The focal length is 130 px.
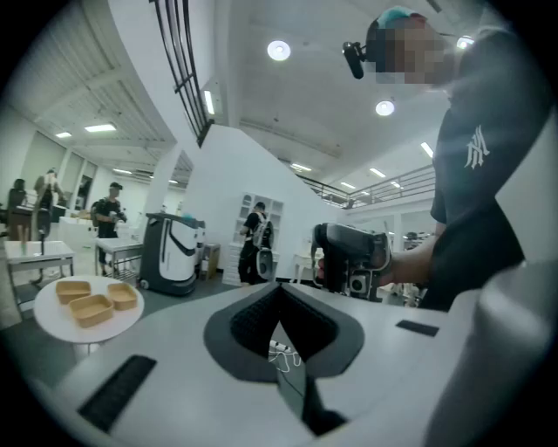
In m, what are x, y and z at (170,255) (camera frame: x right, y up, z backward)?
(-1.042, -0.337, -1.052)

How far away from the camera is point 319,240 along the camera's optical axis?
17.3 centimetres

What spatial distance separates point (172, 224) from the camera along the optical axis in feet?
3.592

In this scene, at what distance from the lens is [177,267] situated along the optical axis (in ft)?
3.580

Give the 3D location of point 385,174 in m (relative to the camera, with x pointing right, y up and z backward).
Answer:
(3.659, 1.579, -3.589)

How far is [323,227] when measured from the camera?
16.7 centimetres

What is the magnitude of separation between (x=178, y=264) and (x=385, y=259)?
1.540 meters

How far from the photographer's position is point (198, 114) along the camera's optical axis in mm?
2025

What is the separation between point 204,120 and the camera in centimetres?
234.3

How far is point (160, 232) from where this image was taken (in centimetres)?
101.5

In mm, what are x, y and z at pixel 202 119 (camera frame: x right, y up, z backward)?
(-1659, 2251, -2252)

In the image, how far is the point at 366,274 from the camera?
0.184 metres

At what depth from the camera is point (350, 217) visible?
11.593 ft

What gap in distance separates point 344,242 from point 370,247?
0.207 ft
